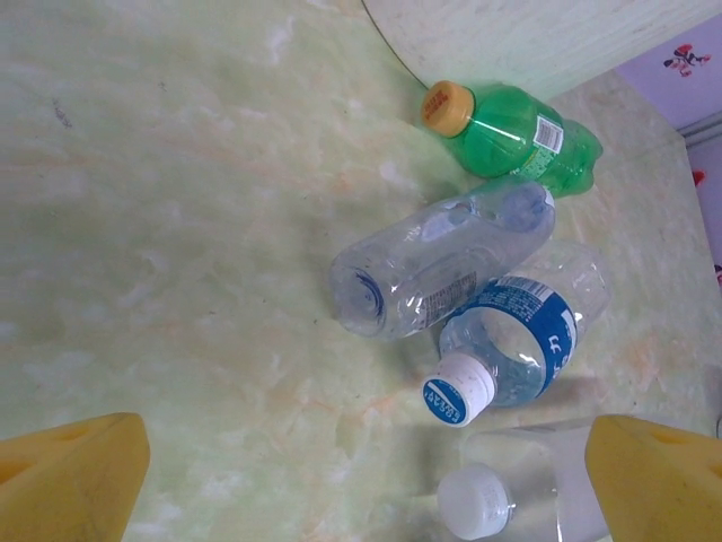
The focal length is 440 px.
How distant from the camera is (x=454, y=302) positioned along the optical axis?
0.213m

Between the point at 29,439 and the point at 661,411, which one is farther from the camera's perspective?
the point at 661,411

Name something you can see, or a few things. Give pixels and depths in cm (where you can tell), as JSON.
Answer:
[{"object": "clear white-capped bottle", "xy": [496, 503]}, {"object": "table", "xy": [271, 169], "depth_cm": 22.5}, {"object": "uncapped clear bottle", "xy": [440, 265]}, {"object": "blue-labelled bottle", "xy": [521, 339], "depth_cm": 22.2}]

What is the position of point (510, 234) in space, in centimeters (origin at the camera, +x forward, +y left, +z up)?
(25.0, -8.4, 2.0)

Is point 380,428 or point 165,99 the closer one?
point 165,99

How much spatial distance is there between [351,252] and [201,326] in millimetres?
72

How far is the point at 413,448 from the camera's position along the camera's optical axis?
0.773 ft

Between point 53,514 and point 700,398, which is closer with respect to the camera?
point 53,514

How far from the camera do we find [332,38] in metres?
0.275

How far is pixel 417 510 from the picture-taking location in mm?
228

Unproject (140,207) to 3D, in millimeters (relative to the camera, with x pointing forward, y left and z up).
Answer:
(182, 91, 26)

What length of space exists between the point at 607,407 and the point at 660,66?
0.530m

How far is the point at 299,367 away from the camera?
207 mm

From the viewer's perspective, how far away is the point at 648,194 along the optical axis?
552 millimetres

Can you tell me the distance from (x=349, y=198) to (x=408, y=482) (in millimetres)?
156

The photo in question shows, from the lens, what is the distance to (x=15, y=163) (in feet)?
0.522

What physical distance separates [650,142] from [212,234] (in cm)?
64.5

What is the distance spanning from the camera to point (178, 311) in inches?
7.12
